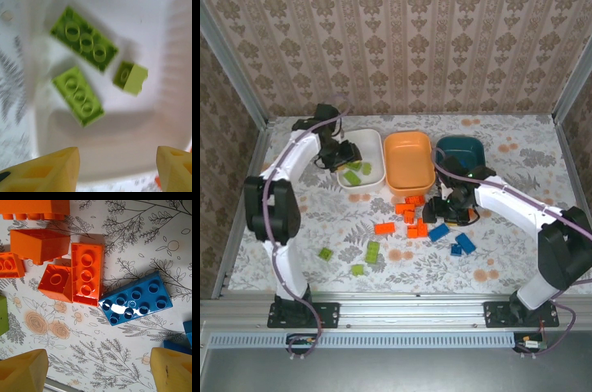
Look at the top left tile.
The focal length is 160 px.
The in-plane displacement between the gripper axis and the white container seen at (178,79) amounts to 2.8 in to the right and 0.4 in up.
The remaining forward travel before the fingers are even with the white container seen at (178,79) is 4.0 in.
